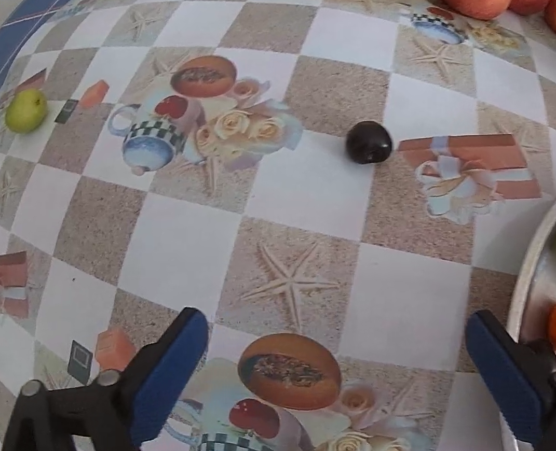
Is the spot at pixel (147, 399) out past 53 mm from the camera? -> Yes
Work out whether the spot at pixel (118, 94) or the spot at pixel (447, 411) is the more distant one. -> spot at pixel (118, 94)
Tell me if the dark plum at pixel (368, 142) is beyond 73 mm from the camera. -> Yes
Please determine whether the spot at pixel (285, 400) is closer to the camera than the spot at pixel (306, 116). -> Yes
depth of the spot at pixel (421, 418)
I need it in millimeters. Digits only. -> 135
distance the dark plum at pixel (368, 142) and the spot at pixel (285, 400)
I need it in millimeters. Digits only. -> 144
